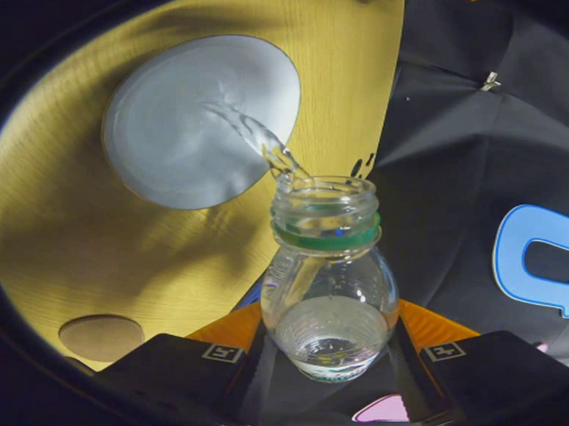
Operator: Which of the spot at x=198, y=295 and the spot at x=247, y=372 is at the greater distance from the camera?
Robot: The spot at x=198, y=295
Operator: Camera-to-spot at x=314, y=361 range?
Robot: About 3.3 inches
Operator: Please report the distance between the lens and the spot at x=185, y=297.
Robot: About 7.4 inches
Operator: I want the one farther from the camera, the spot at x=502, y=176 or the spot at x=352, y=223.
Robot: The spot at x=502, y=176
